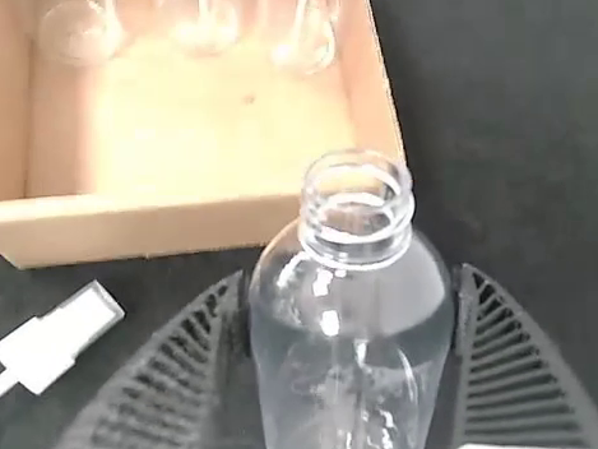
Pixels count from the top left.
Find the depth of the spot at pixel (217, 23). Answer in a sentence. The spot at pixel (217, 23) is at a depth of 290 mm.
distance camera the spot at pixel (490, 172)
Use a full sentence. The camera's distance to the spot at pixel (490, 172) comes out to 275 mm.
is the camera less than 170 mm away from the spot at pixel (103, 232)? no
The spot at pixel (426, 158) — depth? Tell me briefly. The depth of the spot at pixel (426, 158) is 276 mm.
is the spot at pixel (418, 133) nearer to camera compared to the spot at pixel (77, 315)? no
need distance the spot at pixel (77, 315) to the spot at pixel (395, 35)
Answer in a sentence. The straight-line distance between the spot at pixel (77, 315) and the spot at pixel (395, 35) is 206 mm.
